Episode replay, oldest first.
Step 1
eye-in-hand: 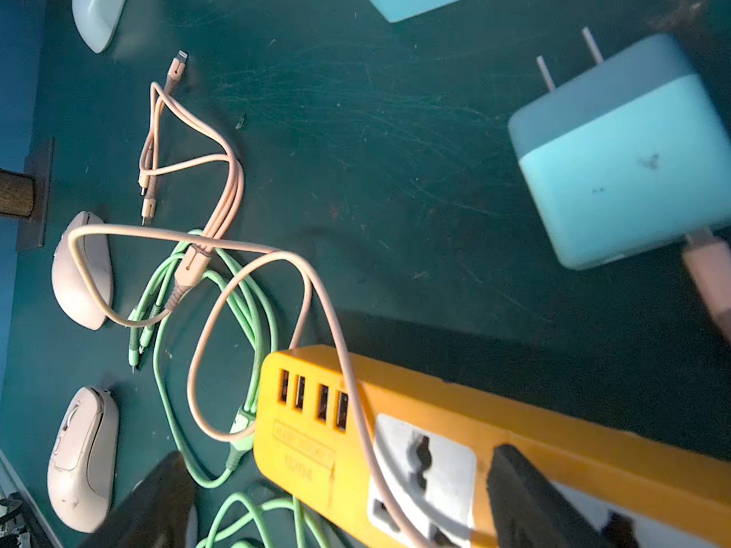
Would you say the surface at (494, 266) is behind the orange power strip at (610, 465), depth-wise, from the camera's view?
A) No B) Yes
B
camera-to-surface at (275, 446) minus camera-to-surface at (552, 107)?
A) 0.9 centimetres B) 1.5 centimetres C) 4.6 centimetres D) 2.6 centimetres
C
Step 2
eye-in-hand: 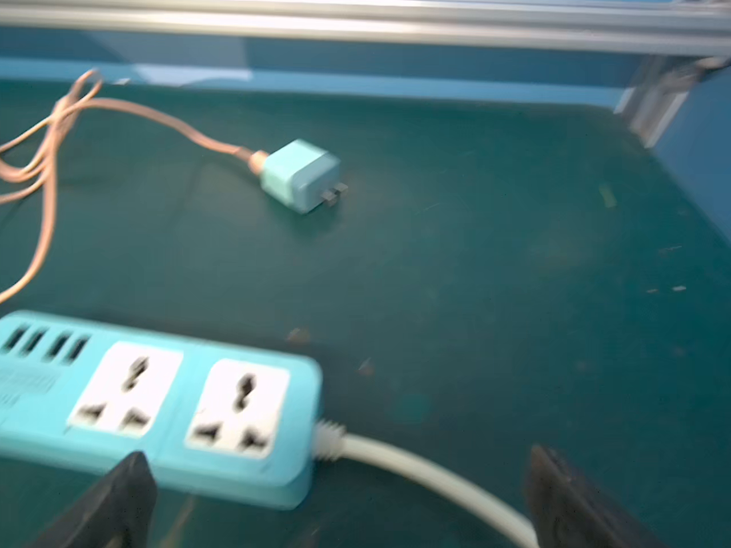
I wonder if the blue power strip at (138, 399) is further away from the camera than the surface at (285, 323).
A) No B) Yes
A
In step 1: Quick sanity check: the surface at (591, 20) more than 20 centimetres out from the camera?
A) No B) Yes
A
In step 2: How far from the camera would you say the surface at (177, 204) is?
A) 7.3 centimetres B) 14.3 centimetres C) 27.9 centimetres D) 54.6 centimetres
C
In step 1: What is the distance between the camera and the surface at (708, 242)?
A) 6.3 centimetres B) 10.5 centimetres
B
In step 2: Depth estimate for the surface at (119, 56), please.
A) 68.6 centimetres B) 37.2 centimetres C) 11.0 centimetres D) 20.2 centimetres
B
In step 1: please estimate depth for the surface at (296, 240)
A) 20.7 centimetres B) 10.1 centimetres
A
